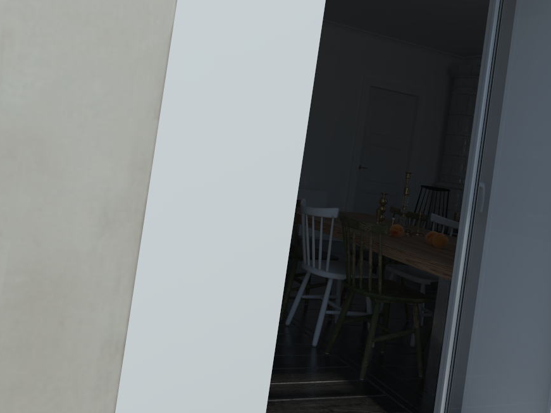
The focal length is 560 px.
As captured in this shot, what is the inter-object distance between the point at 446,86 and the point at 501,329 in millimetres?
8644

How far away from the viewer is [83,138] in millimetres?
912

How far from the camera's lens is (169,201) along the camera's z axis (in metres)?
1.08

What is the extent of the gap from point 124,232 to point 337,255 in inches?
241

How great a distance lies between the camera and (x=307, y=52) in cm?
115

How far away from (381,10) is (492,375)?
36.8ft

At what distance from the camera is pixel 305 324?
386 cm

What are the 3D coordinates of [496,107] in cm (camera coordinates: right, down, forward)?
(620, -277, 1538)

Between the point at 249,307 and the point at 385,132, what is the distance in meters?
7.61

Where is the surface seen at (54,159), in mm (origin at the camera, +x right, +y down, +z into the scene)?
(-358, -76, 899)

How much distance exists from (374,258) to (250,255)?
10.6ft

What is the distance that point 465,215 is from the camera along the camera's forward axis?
2316mm

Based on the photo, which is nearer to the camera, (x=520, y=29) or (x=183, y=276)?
(x=183, y=276)

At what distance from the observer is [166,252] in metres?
1.09

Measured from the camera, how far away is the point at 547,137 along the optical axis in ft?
51.0

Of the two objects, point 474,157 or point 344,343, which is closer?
point 474,157

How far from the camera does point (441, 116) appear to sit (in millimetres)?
8795

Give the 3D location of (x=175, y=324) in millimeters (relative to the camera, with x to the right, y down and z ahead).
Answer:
(-195, 228, 1121)

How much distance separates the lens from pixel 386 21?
23.7 ft

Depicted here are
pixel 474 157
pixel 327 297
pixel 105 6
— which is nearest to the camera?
pixel 105 6

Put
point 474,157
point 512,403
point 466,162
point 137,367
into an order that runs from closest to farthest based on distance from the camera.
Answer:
1. point 137,367
2. point 474,157
3. point 466,162
4. point 512,403

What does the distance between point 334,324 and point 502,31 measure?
14.0 m

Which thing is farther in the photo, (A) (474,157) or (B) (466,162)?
(B) (466,162)
